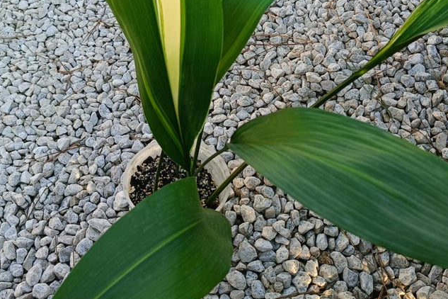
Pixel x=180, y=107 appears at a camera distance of 1082 mm.
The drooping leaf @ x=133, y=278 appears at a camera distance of 896 mm.
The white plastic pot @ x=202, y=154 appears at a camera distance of 1364 mm.
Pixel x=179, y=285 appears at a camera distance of 906 mm.
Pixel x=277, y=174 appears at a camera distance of 929 mm.
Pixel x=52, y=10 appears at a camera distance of 1783 mm.
